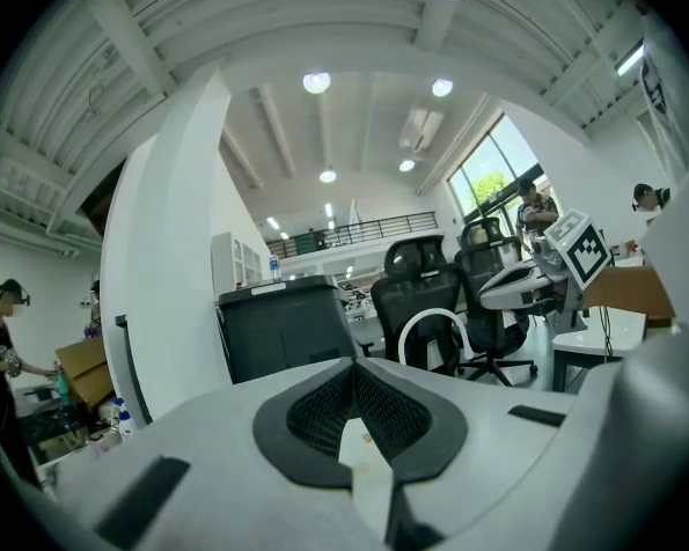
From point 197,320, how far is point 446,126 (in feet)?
23.359

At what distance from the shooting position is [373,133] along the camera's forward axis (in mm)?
4759

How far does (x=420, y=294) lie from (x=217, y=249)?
6.917 ft

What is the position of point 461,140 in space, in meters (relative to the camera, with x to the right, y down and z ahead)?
(3.766, -4.342, 4.143)

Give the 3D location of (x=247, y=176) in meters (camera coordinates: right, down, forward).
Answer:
(-3.619, -3.662, 5.495)

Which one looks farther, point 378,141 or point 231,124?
point 378,141

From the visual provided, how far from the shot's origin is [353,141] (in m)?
5.138

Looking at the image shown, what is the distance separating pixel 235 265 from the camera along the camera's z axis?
5.979 feet

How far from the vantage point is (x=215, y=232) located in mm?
1834

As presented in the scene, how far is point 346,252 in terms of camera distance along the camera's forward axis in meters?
6.285

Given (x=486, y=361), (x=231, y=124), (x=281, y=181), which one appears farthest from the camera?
(x=281, y=181)

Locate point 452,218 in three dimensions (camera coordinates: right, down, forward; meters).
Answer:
(4.166, -2.210, 5.963)

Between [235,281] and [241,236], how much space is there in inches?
44.07

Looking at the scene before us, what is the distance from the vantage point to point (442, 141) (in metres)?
4.516

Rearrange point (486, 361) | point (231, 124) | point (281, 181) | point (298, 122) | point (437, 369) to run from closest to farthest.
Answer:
point (437, 369)
point (486, 361)
point (231, 124)
point (298, 122)
point (281, 181)

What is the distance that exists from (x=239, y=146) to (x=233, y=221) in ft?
13.584

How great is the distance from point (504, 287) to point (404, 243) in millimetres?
582

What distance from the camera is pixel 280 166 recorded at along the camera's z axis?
221.18 inches

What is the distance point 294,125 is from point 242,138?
5.463 ft

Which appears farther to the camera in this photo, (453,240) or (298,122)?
(453,240)

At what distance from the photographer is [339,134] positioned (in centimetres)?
479.4

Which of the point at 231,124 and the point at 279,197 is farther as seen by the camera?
the point at 279,197

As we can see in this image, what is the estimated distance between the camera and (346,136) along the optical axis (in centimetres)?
487.4
